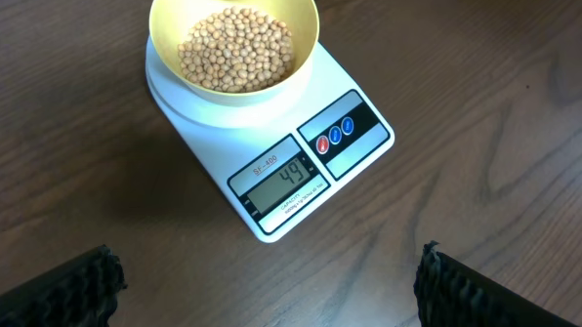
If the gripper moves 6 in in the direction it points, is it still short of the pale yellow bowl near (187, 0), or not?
Yes

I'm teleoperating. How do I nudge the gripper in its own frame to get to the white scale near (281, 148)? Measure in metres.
0.008 m right, 0.037 m down, 0.168 m forward.

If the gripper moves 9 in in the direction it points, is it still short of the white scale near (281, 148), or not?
No

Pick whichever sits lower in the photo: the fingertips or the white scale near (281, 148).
The fingertips.

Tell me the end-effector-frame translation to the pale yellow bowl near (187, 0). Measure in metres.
0.065 m left, 0.074 m up, 0.203 m forward.

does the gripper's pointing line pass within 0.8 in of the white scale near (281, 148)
No

